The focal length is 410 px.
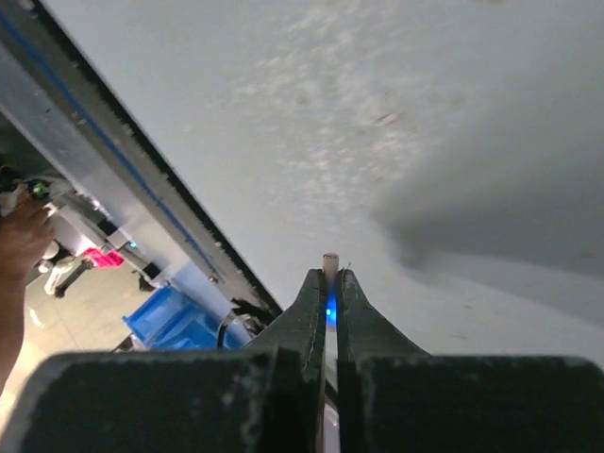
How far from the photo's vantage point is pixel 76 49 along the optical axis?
23.1 centimetres

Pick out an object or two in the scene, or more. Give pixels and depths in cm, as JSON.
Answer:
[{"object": "pale nub", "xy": [330, 259], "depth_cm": 14.2}]

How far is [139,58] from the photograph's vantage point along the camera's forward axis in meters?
0.175

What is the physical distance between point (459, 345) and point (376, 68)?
4.81 inches

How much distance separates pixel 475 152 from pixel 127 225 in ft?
1.959

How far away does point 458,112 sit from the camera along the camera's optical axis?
8.3 centimetres

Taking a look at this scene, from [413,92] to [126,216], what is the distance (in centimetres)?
52.7

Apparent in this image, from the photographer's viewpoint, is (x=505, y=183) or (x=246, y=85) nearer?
(x=505, y=183)

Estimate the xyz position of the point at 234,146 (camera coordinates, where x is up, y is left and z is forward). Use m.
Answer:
(0.033, 0.028, 0.174)

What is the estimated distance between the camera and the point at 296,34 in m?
0.100

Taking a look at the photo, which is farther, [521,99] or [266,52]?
[266,52]

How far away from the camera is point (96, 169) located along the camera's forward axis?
1.439 ft

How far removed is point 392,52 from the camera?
8.4 centimetres

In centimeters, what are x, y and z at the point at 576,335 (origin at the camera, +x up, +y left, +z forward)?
(-3.1, -7.7, 10.7)

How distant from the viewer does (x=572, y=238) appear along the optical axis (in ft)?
0.277

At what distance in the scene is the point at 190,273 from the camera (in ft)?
1.770

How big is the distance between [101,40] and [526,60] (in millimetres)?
187

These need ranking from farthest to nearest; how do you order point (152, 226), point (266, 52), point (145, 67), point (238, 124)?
1. point (152, 226)
2. point (145, 67)
3. point (238, 124)
4. point (266, 52)
